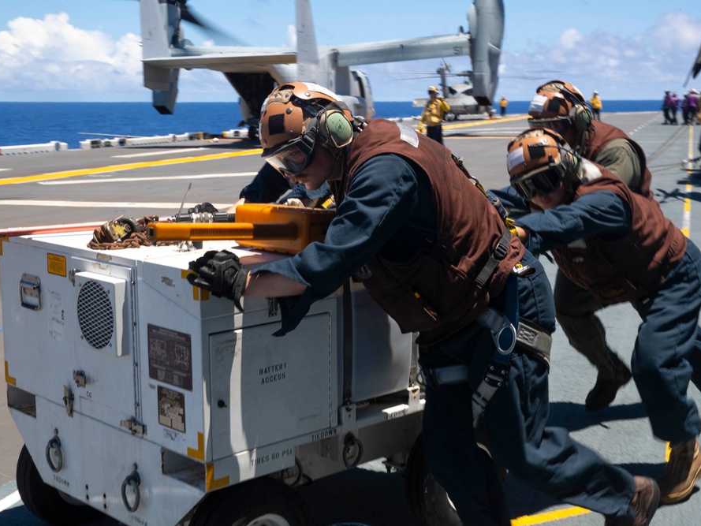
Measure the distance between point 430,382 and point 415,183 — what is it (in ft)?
2.95

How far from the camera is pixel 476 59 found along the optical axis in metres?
34.3

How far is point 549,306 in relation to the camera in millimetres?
3448

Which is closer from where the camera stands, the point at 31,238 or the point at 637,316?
the point at 31,238

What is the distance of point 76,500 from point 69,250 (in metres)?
1.27

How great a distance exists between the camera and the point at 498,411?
327cm

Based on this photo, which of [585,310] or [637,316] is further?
[637,316]

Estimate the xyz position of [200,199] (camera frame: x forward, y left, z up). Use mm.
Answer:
(17292, 3105, 1307)

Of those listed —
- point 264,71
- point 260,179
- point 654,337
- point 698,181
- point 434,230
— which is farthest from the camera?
point 264,71

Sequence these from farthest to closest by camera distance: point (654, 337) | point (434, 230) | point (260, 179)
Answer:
point (260, 179) → point (654, 337) → point (434, 230)

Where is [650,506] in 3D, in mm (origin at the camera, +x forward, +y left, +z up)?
(3684, -1313, -1065)

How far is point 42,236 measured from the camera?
11.6 feet

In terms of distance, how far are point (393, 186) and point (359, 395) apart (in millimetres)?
1025

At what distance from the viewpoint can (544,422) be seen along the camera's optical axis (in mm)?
3424

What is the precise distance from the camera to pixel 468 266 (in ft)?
10.1

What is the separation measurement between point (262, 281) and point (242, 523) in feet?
2.98

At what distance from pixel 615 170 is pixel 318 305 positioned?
2222mm

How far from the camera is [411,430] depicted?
12.8 feet

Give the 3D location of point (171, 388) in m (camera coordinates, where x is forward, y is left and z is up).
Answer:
(3.00, 0.64, -0.45)

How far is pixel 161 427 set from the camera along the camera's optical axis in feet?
10.0

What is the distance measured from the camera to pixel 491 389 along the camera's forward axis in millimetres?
3213

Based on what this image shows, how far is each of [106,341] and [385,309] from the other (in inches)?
41.9

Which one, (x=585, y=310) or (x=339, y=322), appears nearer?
(x=339, y=322)
